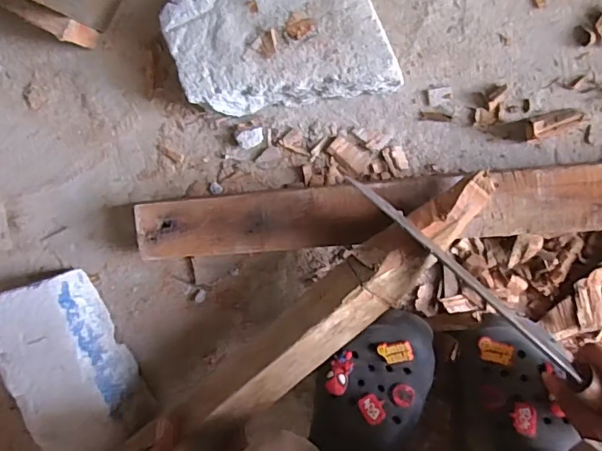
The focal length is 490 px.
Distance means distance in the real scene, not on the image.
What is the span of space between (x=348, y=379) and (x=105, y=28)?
18.20 inches

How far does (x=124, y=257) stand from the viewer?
57.9 cm

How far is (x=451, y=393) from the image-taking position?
54.1 centimetres

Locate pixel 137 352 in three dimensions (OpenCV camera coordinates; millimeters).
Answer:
(-189, 144, 584)

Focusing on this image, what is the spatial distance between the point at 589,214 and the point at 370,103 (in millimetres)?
231

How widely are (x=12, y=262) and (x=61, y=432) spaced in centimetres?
20.8

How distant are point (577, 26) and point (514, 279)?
0.840 feet

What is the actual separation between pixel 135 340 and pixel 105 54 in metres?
0.334

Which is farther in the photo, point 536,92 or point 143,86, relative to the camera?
point 143,86

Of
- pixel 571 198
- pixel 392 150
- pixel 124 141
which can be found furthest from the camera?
pixel 124 141

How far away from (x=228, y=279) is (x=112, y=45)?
301mm

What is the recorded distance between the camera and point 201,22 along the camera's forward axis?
463 millimetres

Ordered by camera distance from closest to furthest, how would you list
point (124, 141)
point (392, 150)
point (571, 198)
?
point (571, 198) → point (392, 150) → point (124, 141)

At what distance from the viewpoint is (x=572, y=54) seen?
0.460m

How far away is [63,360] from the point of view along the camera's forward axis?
0.531m

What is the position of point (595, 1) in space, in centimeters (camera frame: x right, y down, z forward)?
(28.6, -21.8, 44.8)

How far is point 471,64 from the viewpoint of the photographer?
47.7 centimetres

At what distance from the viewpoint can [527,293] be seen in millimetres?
494

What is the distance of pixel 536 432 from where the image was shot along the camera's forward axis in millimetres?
439

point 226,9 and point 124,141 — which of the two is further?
point 124,141

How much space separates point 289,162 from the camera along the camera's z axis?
0.523m

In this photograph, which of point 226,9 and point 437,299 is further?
point 437,299

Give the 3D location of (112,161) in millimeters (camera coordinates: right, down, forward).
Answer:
(-220, -76, 566)
